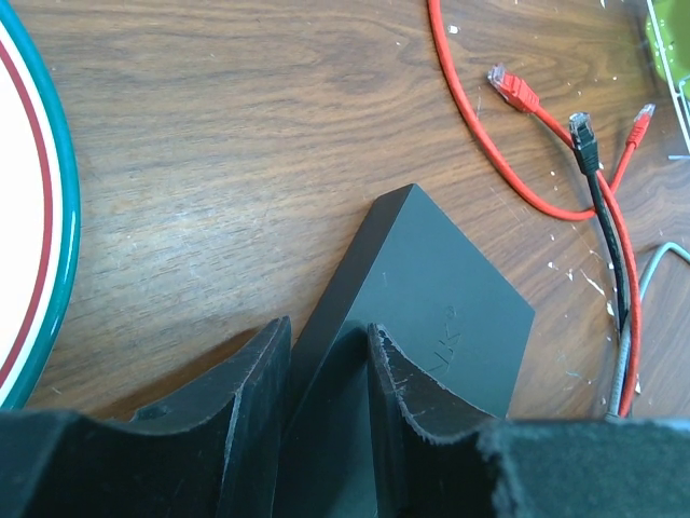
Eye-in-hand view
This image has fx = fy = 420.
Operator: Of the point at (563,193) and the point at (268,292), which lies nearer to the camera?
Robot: the point at (268,292)
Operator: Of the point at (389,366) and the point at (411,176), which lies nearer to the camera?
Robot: the point at (389,366)
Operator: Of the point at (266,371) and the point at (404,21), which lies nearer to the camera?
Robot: the point at (266,371)
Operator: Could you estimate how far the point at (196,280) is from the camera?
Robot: 14.4 cm
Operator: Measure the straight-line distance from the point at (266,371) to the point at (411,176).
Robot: 14.2 cm
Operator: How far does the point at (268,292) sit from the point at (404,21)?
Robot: 16.7 cm
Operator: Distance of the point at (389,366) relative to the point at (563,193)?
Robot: 25.6 cm
